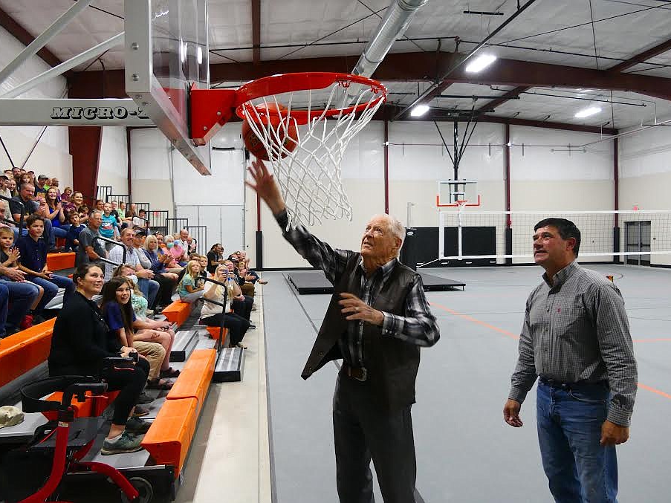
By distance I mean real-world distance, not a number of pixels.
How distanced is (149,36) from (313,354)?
1576mm

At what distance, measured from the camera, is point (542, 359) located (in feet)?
7.74

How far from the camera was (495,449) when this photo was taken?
363 centimetres

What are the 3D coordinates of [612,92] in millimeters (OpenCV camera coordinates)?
(9656, -5548, 16519)

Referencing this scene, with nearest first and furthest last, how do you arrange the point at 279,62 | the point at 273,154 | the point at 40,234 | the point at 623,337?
the point at 623,337 → the point at 273,154 → the point at 40,234 → the point at 279,62

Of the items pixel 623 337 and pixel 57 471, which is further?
pixel 57 471

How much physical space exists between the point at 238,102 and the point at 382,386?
1.87m

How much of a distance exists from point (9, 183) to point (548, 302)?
8214 millimetres

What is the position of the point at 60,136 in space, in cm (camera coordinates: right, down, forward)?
(-743, -311, 1229)

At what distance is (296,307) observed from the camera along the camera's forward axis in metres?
10.4

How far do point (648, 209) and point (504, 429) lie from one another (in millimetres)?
19753

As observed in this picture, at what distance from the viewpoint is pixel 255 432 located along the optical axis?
162 inches

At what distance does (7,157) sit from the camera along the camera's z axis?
959cm

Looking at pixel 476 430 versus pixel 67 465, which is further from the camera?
pixel 476 430

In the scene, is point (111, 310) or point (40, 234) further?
point (40, 234)

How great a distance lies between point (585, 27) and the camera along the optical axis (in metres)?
11.5

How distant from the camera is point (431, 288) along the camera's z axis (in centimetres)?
1319

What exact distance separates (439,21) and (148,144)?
12.2 metres

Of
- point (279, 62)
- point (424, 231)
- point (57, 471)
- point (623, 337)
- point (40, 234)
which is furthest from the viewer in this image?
point (424, 231)

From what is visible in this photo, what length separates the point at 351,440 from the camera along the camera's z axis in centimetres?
229

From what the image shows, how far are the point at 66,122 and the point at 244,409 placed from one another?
3314 millimetres

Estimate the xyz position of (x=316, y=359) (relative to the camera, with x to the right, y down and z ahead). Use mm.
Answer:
(-92, 526, 2262)

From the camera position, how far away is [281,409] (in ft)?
14.7
